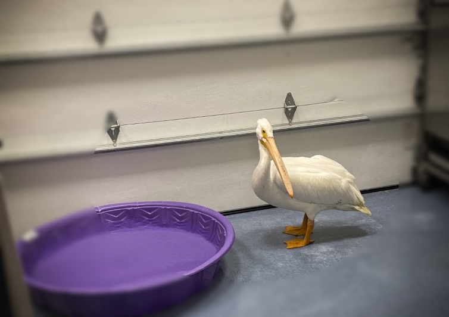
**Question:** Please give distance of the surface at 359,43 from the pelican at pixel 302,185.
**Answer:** about 0.90 meters

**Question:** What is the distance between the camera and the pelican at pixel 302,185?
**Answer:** about 3.99 meters

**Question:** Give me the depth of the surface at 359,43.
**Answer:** about 3.65 meters

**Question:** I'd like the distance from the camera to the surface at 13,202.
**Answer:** about 3.55 meters

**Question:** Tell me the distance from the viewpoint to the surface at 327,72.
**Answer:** about 3.65 meters

